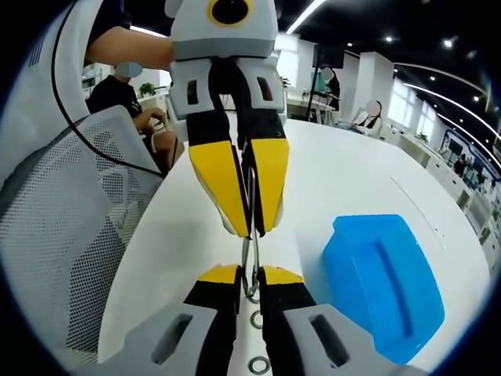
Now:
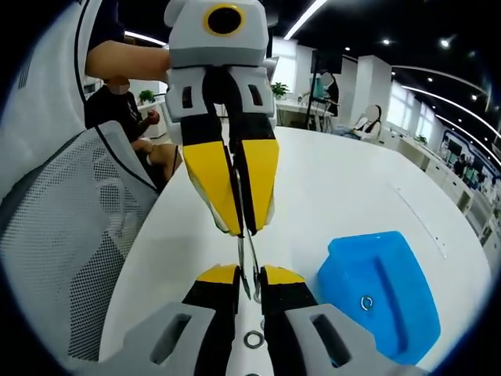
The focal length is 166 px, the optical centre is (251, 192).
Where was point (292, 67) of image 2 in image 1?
[294, 61]
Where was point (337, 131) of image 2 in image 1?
[340, 126]
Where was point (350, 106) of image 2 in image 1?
[351, 101]
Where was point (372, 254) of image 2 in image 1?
[375, 237]
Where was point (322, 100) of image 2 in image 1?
[324, 94]
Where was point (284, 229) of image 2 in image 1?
[288, 210]
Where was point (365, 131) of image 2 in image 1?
[366, 126]
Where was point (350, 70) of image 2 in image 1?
[351, 66]
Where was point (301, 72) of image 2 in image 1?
[303, 66]
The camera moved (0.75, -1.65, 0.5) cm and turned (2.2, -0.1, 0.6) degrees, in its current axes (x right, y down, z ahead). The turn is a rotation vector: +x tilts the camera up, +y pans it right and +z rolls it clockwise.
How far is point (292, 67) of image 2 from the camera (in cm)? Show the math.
Same point in image 1: (294, 61)
Lens distortion: too large to triangulate
Depth by eye ≈ 328.2 cm
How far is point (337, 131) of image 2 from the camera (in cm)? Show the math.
Same point in image 1: (340, 126)
Lens distortion: too large to triangulate
Depth by eye ≈ 206.3 cm
